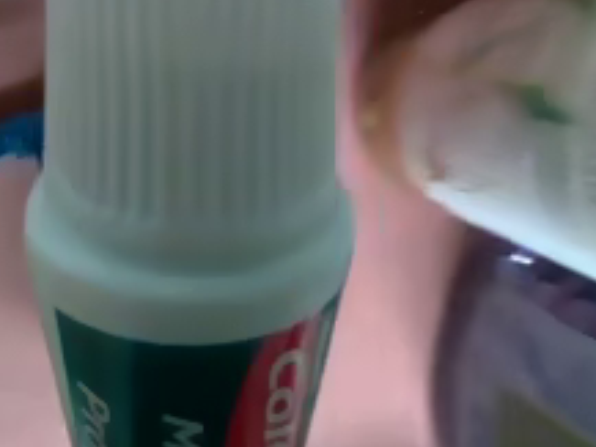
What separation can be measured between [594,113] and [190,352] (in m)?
0.102

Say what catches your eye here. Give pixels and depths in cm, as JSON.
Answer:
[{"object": "green Colgate toothpaste tube", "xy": [188, 300], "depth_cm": 5.2}]

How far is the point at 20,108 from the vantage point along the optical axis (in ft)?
0.637

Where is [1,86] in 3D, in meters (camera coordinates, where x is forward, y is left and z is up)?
(0.192, 0.066, 0.031)

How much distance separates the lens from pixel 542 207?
0.500 ft

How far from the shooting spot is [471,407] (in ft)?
0.714

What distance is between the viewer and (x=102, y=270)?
0.052 meters

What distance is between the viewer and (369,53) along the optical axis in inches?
8.55

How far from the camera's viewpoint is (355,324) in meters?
0.228

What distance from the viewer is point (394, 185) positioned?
22.1 cm

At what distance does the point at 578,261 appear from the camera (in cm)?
15.3

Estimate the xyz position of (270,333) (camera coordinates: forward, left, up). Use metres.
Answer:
(0.054, 0.002, -0.007)
